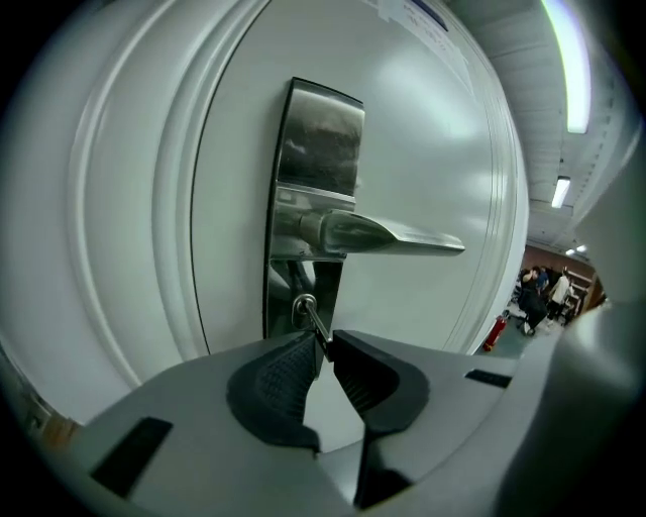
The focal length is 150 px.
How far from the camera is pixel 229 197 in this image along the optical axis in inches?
3.95

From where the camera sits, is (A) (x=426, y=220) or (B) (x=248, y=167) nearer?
(B) (x=248, y=167)

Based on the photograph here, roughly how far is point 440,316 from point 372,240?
343mm

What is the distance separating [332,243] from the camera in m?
0.09

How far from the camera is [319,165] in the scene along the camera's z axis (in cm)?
11.0

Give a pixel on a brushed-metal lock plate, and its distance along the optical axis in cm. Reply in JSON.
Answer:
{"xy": [315, 192], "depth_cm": 11.4}

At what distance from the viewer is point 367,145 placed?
0.13 m

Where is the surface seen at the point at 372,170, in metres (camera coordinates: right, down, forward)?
(0.049, -0.088, 0.136)

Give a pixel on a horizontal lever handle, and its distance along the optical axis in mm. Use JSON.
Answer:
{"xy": [390, 235], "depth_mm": 83}

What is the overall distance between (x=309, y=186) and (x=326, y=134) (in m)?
0.05

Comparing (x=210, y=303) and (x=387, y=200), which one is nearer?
(x=210, y=303)

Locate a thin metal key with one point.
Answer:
[313, 320]

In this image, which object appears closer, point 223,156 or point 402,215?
point 223,156

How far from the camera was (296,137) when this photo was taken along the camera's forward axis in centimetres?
9.8

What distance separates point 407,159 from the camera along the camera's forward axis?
0.15 m

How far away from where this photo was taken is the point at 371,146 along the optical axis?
0.421 feet

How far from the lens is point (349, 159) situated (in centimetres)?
11.7

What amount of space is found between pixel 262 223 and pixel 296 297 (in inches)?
2.71

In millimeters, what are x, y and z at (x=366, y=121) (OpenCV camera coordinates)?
(43, -136, 119)

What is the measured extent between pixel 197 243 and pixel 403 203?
0.21 metres
